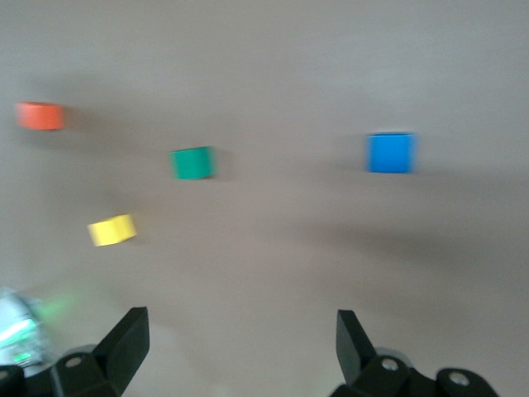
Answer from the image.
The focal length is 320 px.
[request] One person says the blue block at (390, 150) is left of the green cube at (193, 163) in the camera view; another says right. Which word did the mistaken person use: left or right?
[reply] left
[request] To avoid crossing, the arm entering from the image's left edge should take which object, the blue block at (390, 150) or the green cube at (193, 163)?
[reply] the green cube
